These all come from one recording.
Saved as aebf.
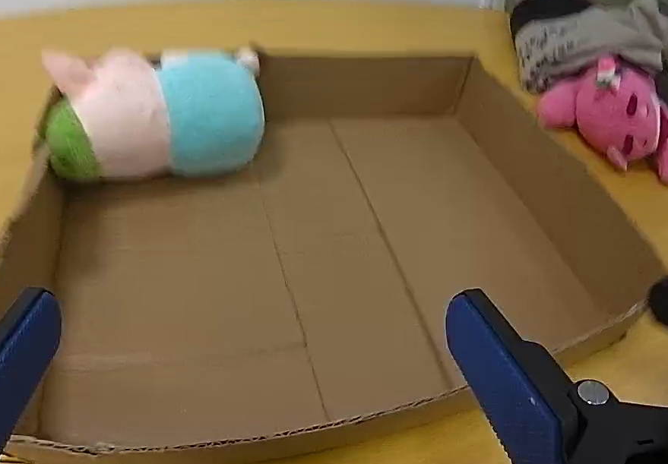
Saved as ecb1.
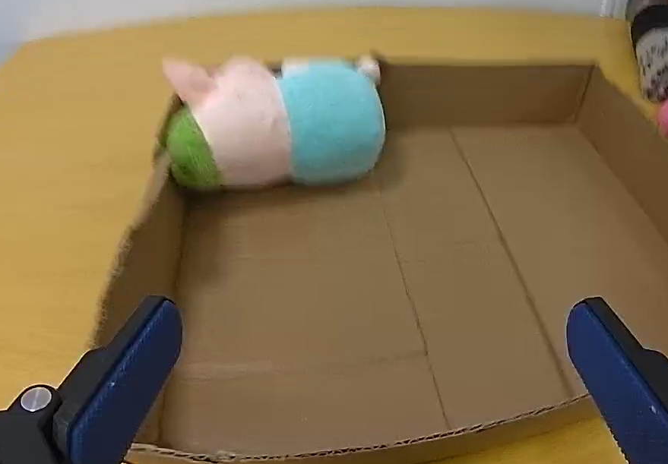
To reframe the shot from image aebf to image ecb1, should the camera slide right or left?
Left
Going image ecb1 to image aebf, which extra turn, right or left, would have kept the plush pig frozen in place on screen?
Left
